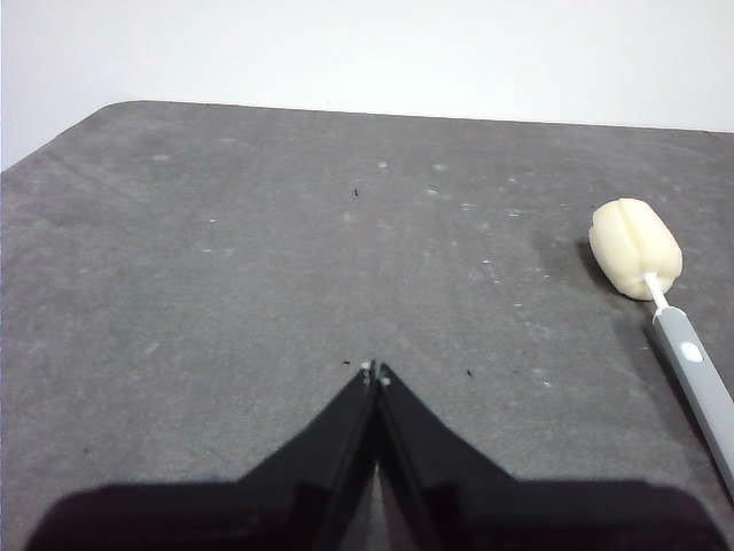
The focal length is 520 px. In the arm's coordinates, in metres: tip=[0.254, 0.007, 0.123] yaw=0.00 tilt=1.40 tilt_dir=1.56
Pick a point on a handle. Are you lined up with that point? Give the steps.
Handle: at (696, 373)
Going straight down, the gripper lands: below the image
Gap right in the image ≈ 0.184 m
Gap up in the image ≈ 0.123 m
Image right, in the arm's axes = (cos(yaw), sin(yaw)) = (cos(0.00), sin(0.00)) = (1.000, 0.000)
Image up, in the arm's axes = (-sin(yaw), cos(yaw)) = (0.000, 1.000)
Move = gap right × image right + gap up × image up = 0.184 × (1.000, 0.000) + 0.123 × (0.000, 1.000) = (0.184, 0.123) m
Target = tip + move = (0.254, 0.007) + (0.184, 0.123) = (0.438, 0.130) m
Length of the move = √(0.184² + 0.123²) = 0.221 m
Lined up (within 0.02 m)? 0.221 ≥ 0.02, so no
